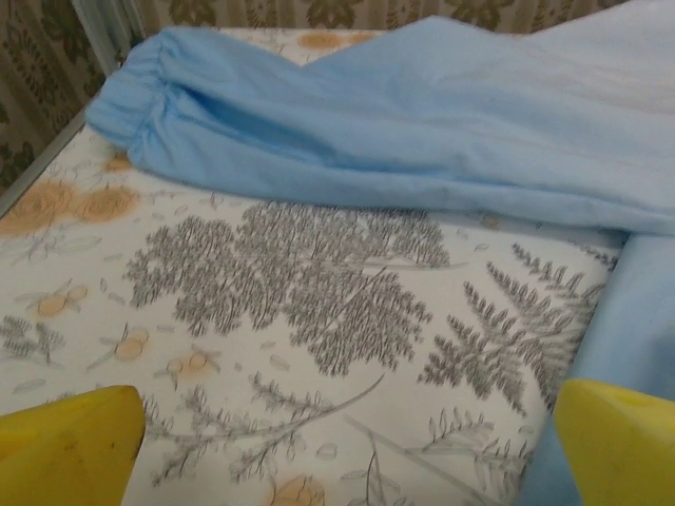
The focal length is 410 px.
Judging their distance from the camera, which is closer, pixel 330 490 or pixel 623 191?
pixel 330 490

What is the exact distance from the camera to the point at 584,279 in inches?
7.39

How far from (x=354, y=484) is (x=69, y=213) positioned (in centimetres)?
20.5

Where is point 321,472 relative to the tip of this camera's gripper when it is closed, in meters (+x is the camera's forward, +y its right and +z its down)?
(0.044, -0.009, 0.040)

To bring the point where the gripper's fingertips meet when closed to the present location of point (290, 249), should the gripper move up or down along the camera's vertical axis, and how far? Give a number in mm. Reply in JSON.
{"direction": "up", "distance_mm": 37}

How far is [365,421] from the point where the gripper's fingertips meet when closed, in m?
0.062

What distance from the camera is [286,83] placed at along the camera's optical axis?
0.267 m

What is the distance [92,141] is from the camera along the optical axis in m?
0.269

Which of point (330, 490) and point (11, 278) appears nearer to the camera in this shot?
point (330, 490)

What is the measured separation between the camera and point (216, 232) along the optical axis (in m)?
0.213

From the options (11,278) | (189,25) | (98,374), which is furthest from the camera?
(189,25)

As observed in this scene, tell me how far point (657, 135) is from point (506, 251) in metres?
0.098

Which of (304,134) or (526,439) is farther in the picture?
(304,134)

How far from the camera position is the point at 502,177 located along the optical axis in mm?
189

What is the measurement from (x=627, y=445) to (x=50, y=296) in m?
0.218

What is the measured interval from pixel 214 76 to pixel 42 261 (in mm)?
137

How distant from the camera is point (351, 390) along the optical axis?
0.513ft

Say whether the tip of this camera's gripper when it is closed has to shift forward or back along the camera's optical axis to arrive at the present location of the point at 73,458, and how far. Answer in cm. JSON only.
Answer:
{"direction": "back", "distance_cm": 2.1}

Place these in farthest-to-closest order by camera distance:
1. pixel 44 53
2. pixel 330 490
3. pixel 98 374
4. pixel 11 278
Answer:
pixel 44 53, pixel 11 278, pixel 98 374, pixel 330 490

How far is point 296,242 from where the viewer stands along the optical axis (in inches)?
8.12

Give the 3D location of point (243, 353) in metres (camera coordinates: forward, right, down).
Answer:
(0.168, -0.040, 0.041)

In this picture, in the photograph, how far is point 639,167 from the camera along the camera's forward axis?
186mm

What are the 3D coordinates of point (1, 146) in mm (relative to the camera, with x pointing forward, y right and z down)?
(308, -258, -82)

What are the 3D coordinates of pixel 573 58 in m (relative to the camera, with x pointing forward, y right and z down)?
(0.271, 0.155, -0.130)

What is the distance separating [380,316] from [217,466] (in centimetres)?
8.4

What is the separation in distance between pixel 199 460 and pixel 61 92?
370mm

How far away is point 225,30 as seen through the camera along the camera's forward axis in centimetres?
38.5
